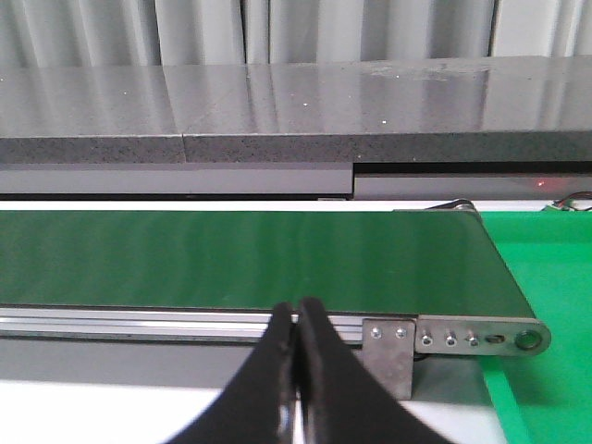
Give the 3D distance separating pixel column 346, row 177 and pixel column 18, row 309.
A. 0.825 meters
B. 0.411 meters
C. 0.205 meters
D. 0.102 meters
Answer: B
Measured from the camera, is pixel column 388, row 134 farther than pixel column 18, row 309?
A. Yes
B. No
Answer: A
depth of pixel column 346, row 177
A. 0.288 meters
B. 0.614 meters
Answer: B
